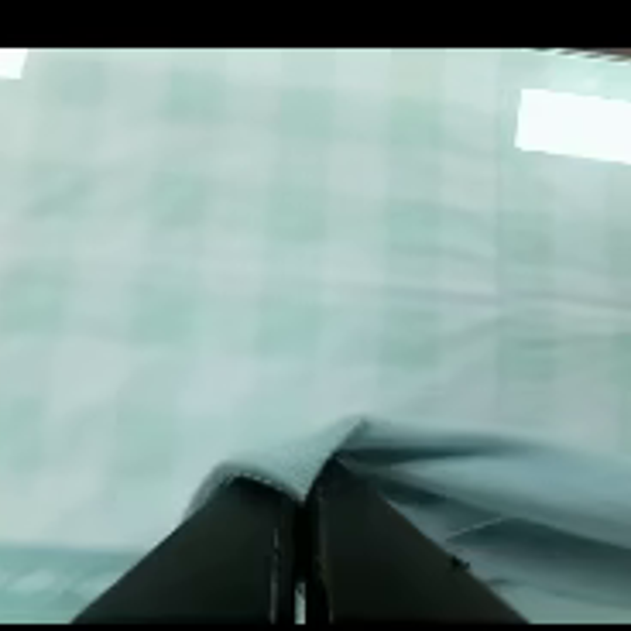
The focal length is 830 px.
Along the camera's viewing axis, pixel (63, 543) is 0.453 m out.
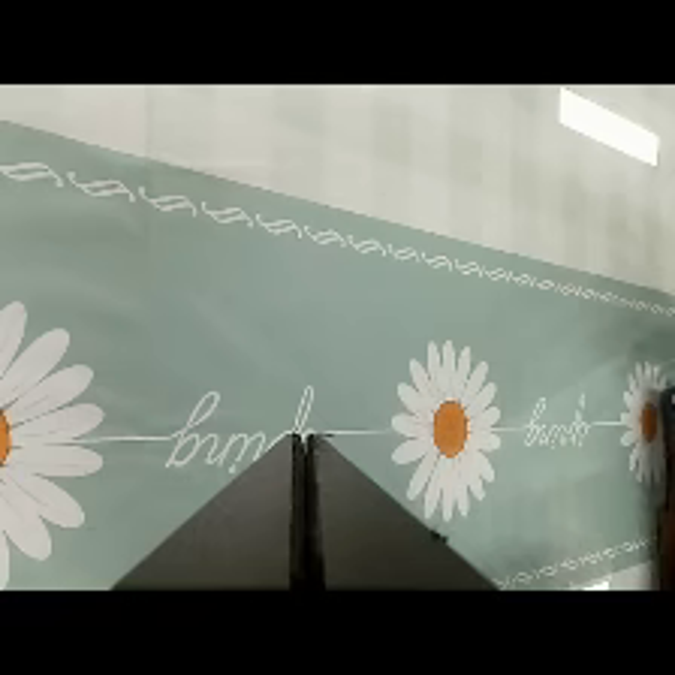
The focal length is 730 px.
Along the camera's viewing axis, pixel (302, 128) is 0.413 m out.
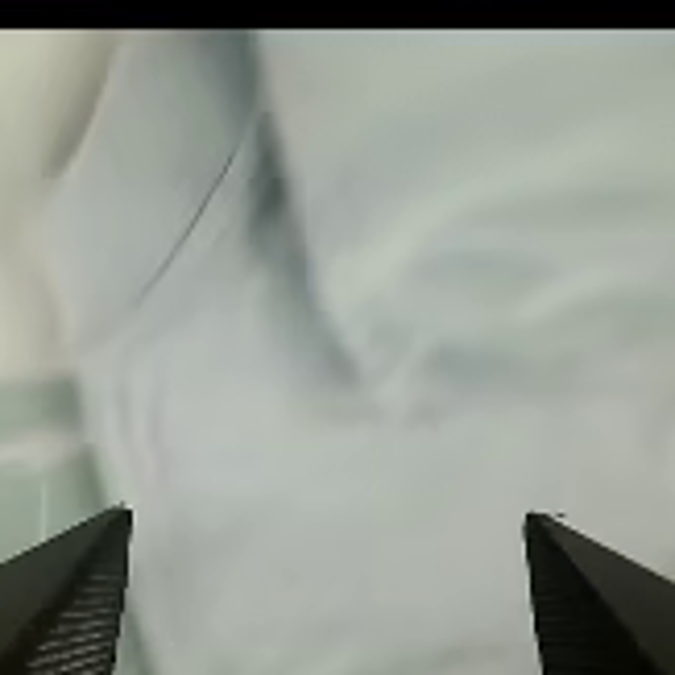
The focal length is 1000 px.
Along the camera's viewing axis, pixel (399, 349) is 0.229 m out.
